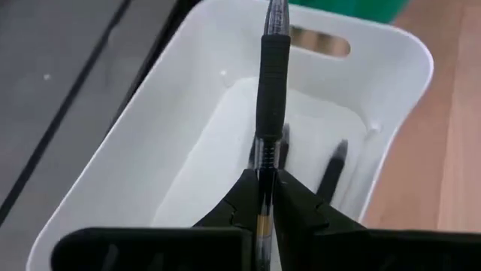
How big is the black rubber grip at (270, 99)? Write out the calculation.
Real size ≈ 4.1 cm
Endpoints: (268, 138), (276, 34)
Size in the image = √((276 - 268)² + (138 - 34)²) = 104 px
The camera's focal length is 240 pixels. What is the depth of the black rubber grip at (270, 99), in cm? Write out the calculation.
Distance = focal length · real size / size in the image = 240 · 4.1 / 104 = 9.5 cm
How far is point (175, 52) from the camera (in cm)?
15.0
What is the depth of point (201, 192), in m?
0.19
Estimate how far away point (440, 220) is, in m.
0.16
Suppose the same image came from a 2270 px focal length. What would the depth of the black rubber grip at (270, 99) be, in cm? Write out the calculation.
Distance = focal length · real size / size in the image = 2270 · 4.1 / 104 = 89.5 cm
